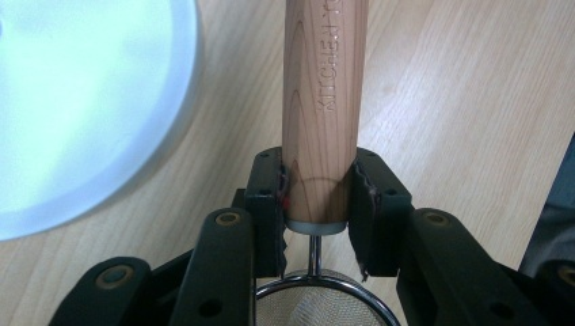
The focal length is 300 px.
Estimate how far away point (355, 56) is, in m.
0.089
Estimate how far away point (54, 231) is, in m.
0.154
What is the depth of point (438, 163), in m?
0.171
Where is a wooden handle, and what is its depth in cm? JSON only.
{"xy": [326, 23], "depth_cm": 8.5}
